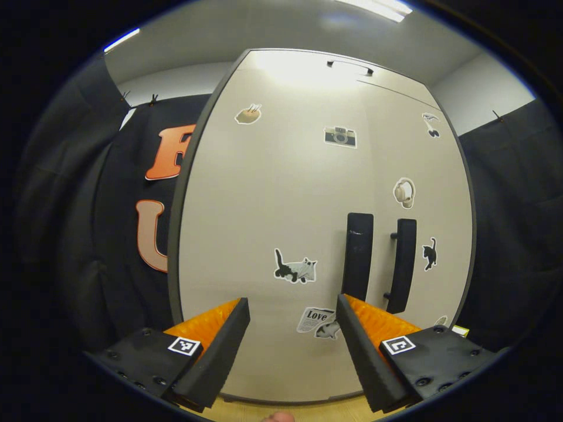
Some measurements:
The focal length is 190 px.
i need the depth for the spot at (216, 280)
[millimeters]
Around 210mm.
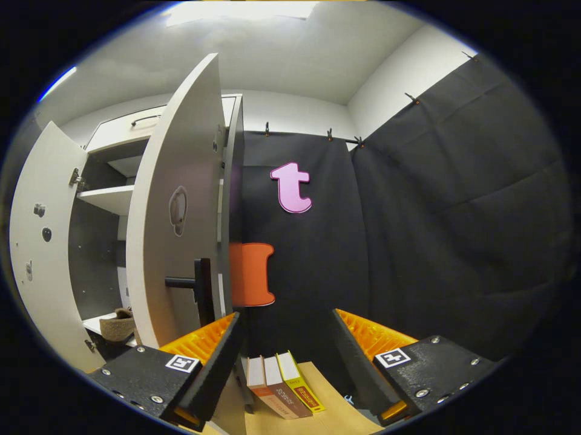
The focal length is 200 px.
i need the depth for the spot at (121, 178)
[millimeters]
Around 536mm.
